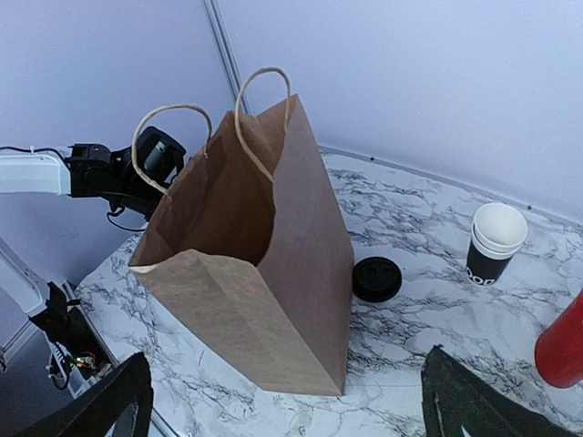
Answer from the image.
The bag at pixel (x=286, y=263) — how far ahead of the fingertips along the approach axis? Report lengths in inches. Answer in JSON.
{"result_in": 4.9}

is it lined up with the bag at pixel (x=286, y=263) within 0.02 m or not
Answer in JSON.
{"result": false}

